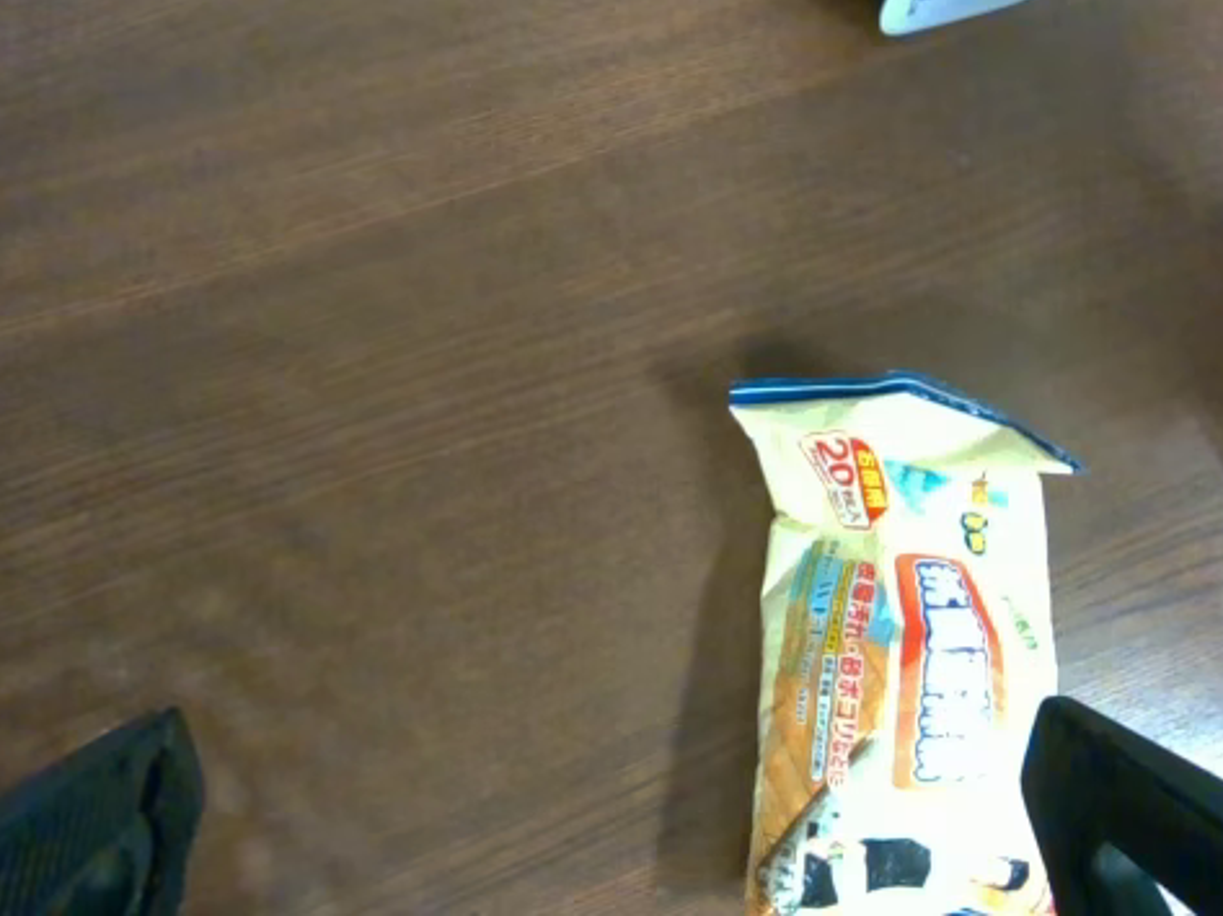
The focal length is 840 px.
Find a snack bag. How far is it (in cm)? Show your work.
Position in the image: (911, 671)
Edges: (763, 645), (1050, 642)
Apparent size = sqrt((1050 - 763)**2 + (645 - 642)**2) = 287 px
Actual size ~ 10.8 cm
Distance = focal length * actual size / apparent size = 840 * 10.8 / 287 = 31.6 cm
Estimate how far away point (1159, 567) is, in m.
0.362
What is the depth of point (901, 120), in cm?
37.5
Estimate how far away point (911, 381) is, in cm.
31.9
